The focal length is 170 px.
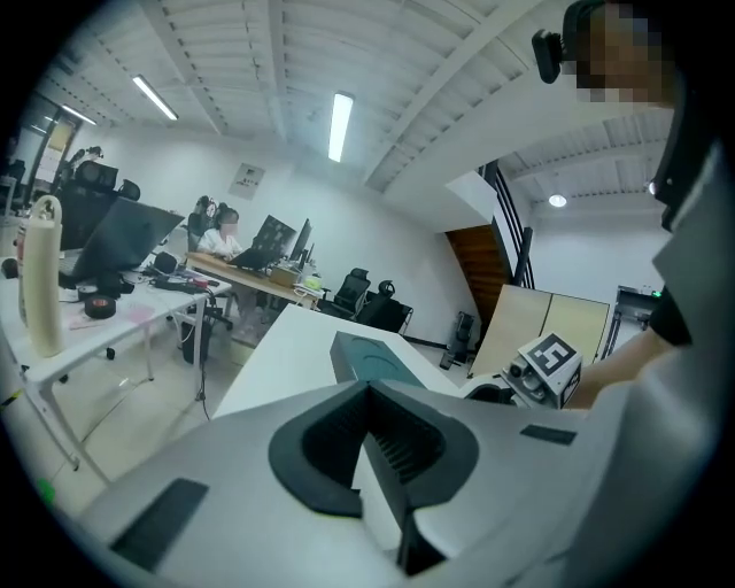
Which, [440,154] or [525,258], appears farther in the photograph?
[525,258]

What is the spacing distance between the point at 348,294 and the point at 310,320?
2.651m

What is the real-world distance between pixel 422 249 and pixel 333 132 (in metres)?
3.417

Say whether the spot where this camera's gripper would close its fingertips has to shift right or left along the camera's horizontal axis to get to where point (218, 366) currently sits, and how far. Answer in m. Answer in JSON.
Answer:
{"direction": "left", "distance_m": 1.424}

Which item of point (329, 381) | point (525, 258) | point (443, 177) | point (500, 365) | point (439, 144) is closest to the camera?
point (329, 381)

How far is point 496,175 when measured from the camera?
293.3 cm

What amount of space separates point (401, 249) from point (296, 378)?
424.7cm

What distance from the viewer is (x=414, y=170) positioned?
8.548ft

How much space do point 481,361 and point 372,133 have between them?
488.4 centimetres

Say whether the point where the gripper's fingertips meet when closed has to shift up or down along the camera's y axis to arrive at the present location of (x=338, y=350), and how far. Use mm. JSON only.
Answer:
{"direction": "down", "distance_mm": 112}

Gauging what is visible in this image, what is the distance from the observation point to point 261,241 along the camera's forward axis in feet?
3.819

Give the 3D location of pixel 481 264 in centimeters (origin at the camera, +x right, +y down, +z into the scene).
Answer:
(310.7, -77.7, 433.7)

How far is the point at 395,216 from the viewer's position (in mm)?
4116

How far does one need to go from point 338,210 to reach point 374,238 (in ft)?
3.476

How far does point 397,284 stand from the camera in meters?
4.389

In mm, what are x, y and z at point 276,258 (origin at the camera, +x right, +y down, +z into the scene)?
(-878, -311, 1475)

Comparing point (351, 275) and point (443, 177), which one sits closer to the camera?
point (443, 177)

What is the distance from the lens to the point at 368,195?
12.462 ft

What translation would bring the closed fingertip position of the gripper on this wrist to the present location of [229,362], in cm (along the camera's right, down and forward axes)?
(-139.5, 63.4, 124.0)

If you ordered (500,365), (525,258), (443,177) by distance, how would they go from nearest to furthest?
(443,177), (500,365), (525,258)

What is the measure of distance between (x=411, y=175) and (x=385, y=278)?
236.5 centimetres

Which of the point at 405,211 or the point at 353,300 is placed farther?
the point at 405,211

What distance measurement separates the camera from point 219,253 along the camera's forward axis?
53.18 inches

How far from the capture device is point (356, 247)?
153.07 inches

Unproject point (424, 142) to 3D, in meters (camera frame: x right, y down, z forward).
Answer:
(0.839, -2.347, 2.149)

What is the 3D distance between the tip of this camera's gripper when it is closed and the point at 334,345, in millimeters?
435

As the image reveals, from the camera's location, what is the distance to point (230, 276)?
1117mm
